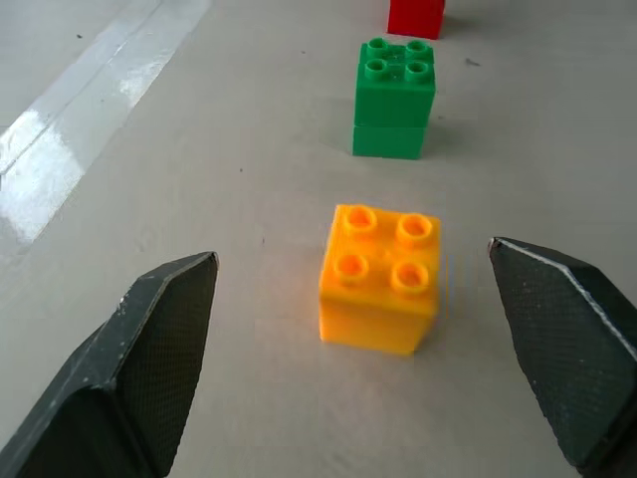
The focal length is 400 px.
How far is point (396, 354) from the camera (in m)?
0.122
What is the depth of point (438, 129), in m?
0.181
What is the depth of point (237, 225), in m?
0.152
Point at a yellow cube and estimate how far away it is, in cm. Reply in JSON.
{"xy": [381, 279], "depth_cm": 10.3}
